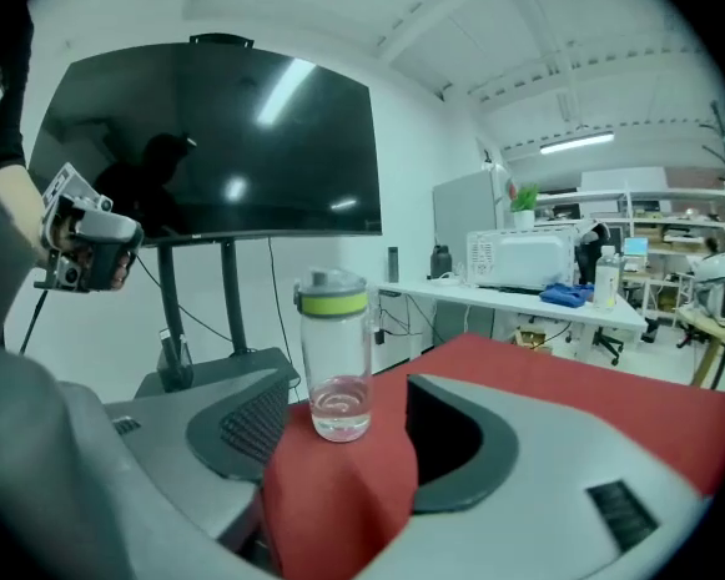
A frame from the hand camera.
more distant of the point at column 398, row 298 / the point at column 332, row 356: the point at column 398, row 298
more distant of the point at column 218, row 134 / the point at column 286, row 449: the point at column 218, row 134
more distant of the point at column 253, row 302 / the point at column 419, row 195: the point at column 419, row 195
